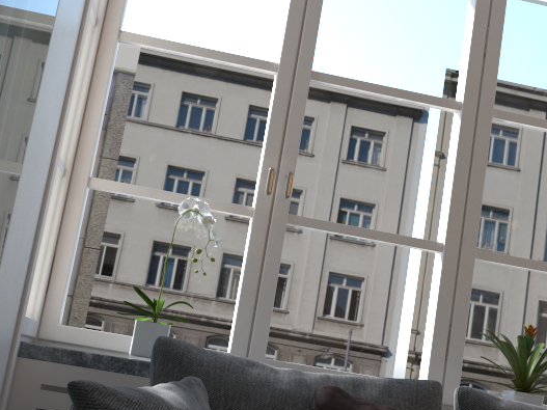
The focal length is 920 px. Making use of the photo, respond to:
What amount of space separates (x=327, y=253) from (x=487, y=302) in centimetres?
1083

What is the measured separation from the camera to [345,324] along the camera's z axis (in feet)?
187

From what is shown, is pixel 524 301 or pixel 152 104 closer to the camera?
pixel 524 301

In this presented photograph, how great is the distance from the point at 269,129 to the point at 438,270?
16766 millimetres

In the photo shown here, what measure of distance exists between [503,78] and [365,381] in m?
26.2

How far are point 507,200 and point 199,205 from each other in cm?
5215

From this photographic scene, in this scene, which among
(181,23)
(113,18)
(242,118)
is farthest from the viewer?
(242,118)

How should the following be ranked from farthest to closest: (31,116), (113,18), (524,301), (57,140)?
1. (524,301)
2. (113,18)
3. (57,140)
4. (31,116)

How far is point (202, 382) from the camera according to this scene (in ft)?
7.92

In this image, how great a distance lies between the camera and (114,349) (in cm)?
302

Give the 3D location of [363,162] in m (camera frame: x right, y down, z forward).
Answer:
(5.78, -2.72, 58.53)

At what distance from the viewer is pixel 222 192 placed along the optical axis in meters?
60.2

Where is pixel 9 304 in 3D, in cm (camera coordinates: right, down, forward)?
(-67, 25, 235)

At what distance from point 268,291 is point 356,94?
186ft

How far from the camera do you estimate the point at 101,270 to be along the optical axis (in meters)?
60.3

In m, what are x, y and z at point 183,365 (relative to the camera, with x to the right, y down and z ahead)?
(-0.24, 0.43, 2.44)

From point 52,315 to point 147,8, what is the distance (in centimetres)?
2856

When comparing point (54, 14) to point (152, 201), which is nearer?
point (54, 14)

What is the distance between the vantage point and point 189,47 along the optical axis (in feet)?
10.7

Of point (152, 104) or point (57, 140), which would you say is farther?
point (152, 104)

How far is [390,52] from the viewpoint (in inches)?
1139

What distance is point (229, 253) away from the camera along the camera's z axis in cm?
5944

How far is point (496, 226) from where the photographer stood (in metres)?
53.2
